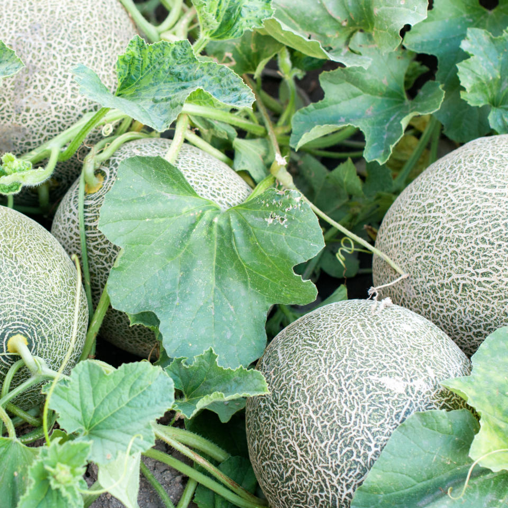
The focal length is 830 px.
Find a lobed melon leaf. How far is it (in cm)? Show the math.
Position in the image: (163, 83)
Endpoints: (75, 80), (250, 89)
Span in the image = √((250 − 75)² + (89 − 80)²) = 175 px
Physical span ≈ 11.0 cm
Distance = focal length × physical span / span in the image = 830 × 11.0 / 175 = 52.2 cm
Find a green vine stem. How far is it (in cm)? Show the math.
Position in the image: (290, 184)
Endpoints: (244, 75), (404, 277)
Span in the image = √((404 − 244)² + (277 − 75)²) = 258 px
Physical span ≈ 18.4 cm
Distance = focal length × physical span / span in the image = 830 × 18.4 / 258 = 59.2 cm
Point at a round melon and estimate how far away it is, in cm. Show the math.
Position in the image: (105, 252)
Endpoints: (92, 299), (191, 145)
Span in the image = √((191 − 92)² + (299 − 145)²) = 183 px
Physical span ≈ 12.7 cm
Distance = focal length × physical span / span in the image = 830 × 12.7 / 183 = 57.6 cm
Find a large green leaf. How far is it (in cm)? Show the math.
Position in the image: (205, 259)
Endpoints: (100, 211), (308, 301)
Span in the image = √((308 − 100)² + (301 − 211)²) = 227 px
Physical span ≈ 14.3 cm
Distance = focal length × physical span / span in the image = 830 × 14.3 / 227 = 52.3 cm
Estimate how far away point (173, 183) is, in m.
0.53
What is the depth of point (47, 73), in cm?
57.4
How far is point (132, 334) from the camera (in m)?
0.58
